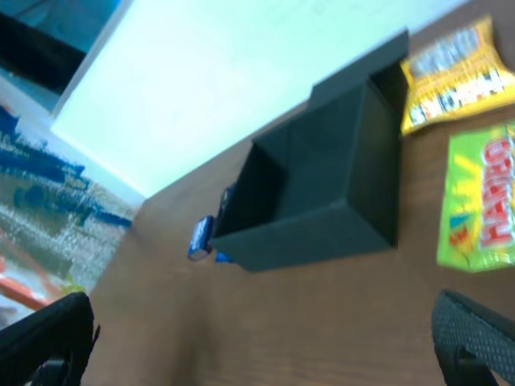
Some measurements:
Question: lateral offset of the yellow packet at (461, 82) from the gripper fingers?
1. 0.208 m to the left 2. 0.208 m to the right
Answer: 2

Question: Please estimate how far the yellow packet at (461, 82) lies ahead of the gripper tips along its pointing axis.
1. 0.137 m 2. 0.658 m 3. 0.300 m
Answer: 3

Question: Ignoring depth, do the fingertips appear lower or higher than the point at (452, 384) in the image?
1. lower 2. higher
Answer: 2

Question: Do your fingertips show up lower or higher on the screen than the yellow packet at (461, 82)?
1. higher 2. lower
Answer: 2

